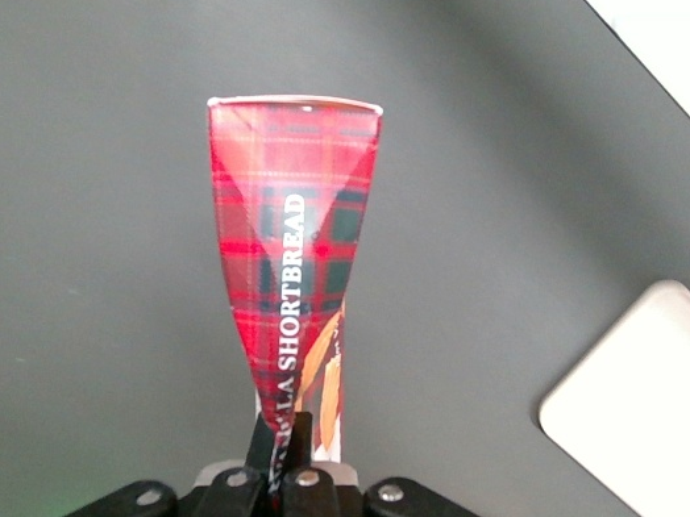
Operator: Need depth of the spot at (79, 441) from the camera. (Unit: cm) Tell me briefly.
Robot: Depth: 64.2 centimeters.
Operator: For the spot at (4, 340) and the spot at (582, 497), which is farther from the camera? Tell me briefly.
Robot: The spot at (582, 497) sits farther back.
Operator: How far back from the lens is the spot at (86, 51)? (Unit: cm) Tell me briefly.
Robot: 57.1 centimeters or so.
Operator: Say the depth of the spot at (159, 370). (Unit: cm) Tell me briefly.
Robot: 63.8 centimeters, roughly.
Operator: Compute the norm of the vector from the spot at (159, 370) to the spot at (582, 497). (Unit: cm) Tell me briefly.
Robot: It's about 61.6 centimeters.
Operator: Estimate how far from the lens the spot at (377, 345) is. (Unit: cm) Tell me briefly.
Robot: Roughly 66.4 centimeters.
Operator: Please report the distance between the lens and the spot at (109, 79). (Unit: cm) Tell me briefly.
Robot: Close to 57.9 centimeters.
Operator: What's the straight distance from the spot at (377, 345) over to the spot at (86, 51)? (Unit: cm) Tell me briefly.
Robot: About 49.4 centimeters, straight-line.
